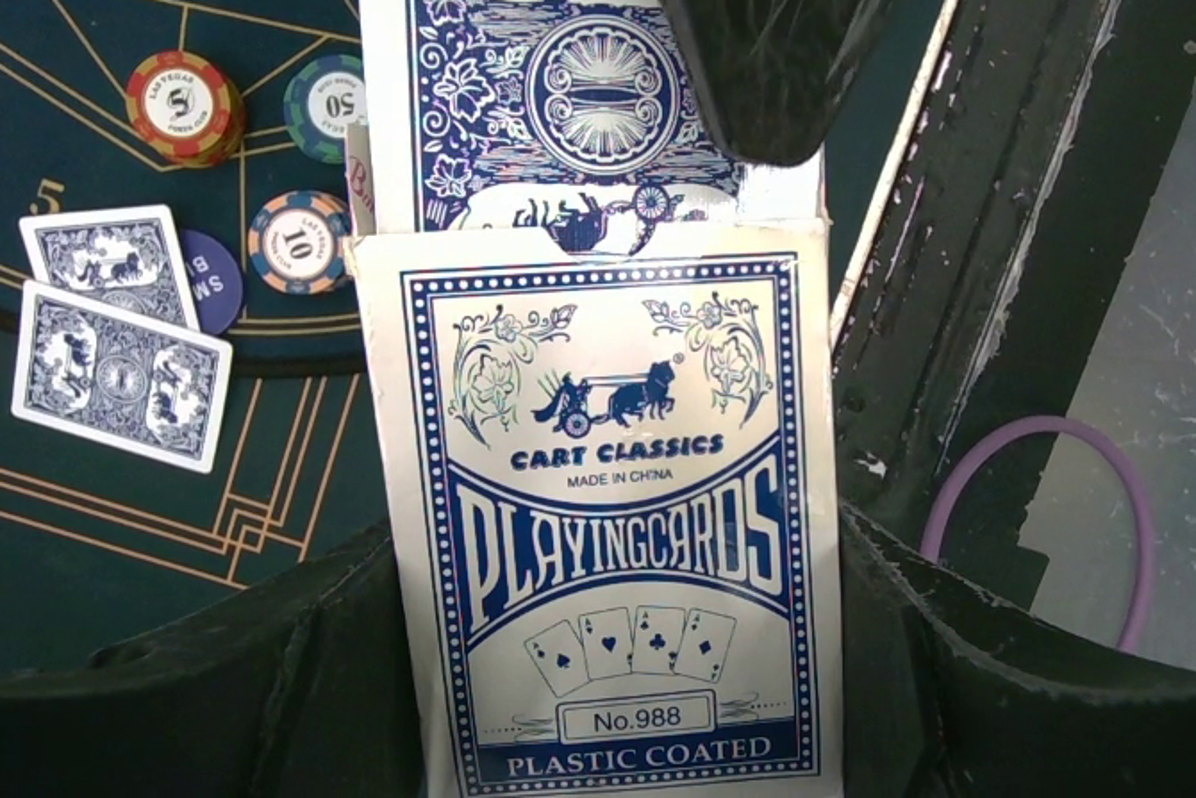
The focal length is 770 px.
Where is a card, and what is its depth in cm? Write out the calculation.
Position in the image: (120, 382)
Endpoints: (19, 347), (221, 408)
Span in the image = sqrt((221 - 19)^2 + (408 - 347)^2) = 211 px
Actual span ≈ 8.8 cm
Depth = focal length * actual span / span in the image = 770 * 8.8 / 211 = 32.1 cm
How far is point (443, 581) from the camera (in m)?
0.095
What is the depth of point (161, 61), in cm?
29.7
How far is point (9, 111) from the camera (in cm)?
31.4
